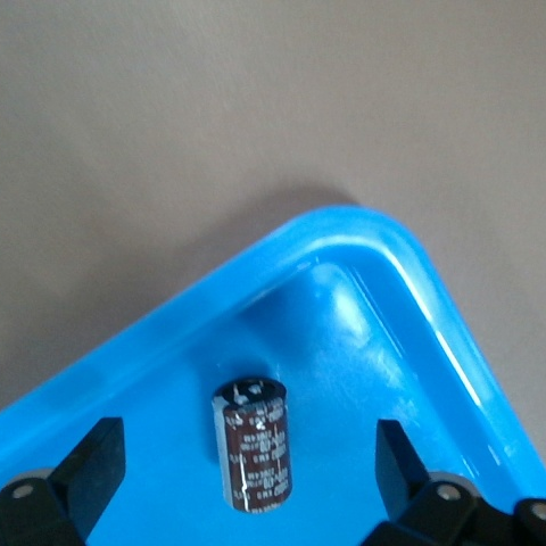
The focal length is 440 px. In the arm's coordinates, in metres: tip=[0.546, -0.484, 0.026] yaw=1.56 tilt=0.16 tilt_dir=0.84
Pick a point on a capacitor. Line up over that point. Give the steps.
Capacitor: at (251, 446)
Where the gripper would land: (249, 437)
Error right in the image ≈ 0.001 m
Error up in the image ≈ -0.004 m
Image right, in the arm's axes = (cos(yaw), sin(yaw)) = (cos(1.56), sin(1.56)) = (0.011, 1.000)
Image up, in the arm's axes = (-sin(yaw), cos(yaw)) = (-1.000, 0.011)
Move = error right · image right + error up · image up = 0.001 · (0.011, 1.000) + (-0.004) · (-1.000, 0.011) = (0.004, 0.001) m
New position = tip + move = (0.546, -0.484) + (0.004, 0.001) = (0.550, -0.483) m
Distance to move = √(0.004² + 0.001²) = 0.004 m
Lined up before the move (within 0.02 m)? 0.004 < 0.02, so yes
